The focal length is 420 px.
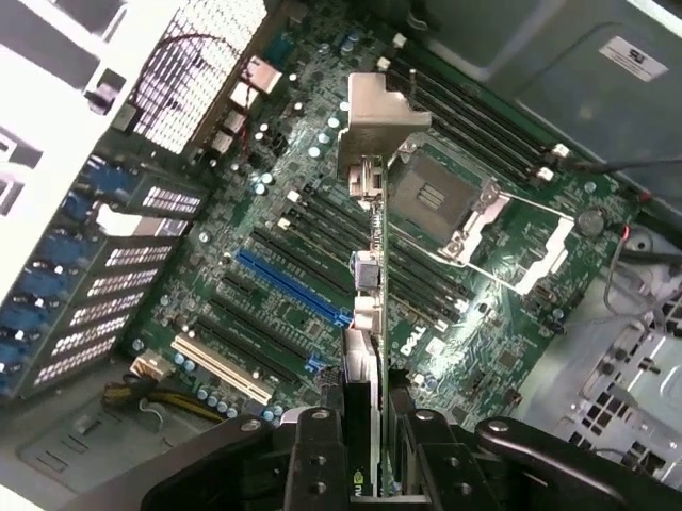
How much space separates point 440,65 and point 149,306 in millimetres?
291

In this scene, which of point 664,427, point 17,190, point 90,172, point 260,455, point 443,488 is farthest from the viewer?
point 17,190

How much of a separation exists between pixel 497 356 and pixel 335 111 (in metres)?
0.228

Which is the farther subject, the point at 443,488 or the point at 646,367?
the point at 646,367

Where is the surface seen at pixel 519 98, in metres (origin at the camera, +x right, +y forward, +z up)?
(0.132, 0.306, 0.120)

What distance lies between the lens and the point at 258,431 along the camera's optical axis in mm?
98

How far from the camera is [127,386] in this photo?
265 mm

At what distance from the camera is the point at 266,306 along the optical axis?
32.6cm

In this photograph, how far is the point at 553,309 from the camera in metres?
0.326

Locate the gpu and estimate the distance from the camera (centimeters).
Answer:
(368, 319), 15.3 centimeters

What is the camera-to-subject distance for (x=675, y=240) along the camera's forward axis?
0.340 m

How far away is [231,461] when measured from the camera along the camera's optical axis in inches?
3.56

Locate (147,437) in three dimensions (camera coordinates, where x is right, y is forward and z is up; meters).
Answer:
(-0.124, 0.269, -0.114)

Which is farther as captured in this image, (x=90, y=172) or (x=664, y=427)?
(x=664, y=427)

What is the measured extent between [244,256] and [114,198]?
115 millimetres

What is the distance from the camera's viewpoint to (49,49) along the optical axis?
11.37 inches

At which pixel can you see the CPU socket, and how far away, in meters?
(442, 203), 0.320 meters

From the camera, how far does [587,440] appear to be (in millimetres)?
322

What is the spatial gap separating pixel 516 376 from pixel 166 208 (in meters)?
0.286
